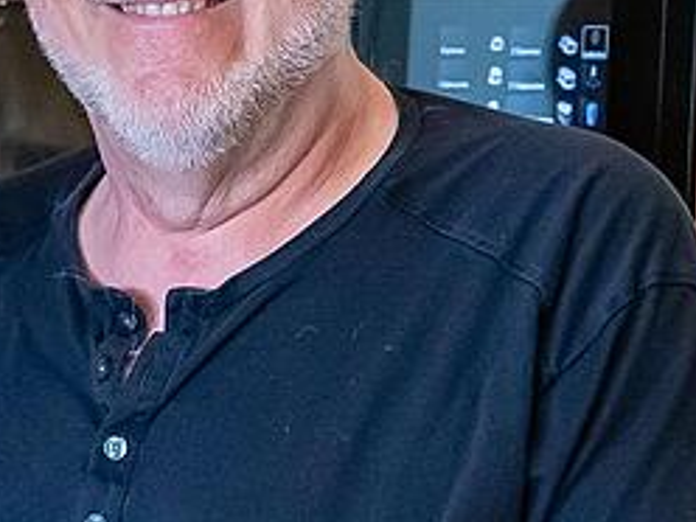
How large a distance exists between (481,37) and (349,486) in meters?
0.59

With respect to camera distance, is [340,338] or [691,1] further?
[691,1]

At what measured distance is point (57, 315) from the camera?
1.56m

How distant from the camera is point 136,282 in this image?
1.54 m

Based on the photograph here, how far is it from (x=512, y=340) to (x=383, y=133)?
0.18 meters

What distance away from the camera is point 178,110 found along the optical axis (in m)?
1.48

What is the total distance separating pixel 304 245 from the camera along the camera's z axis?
58.4 inches

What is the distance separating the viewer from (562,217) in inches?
56.2

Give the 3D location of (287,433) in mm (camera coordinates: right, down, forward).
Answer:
(-31, 89, 1434)

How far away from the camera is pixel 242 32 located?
58.6 inches

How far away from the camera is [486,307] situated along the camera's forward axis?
1.42m

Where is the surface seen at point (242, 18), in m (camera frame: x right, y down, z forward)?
(-0.06, -0.13, 1.49)

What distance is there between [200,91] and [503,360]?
227 mm

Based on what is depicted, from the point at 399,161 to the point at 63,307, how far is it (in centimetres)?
21

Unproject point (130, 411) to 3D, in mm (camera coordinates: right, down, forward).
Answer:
(-116, 80, 1468)

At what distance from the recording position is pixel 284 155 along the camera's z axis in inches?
59.5

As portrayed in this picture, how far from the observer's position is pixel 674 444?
54.5 inches

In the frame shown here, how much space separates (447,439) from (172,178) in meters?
0.22

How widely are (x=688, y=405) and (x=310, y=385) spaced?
198 mm
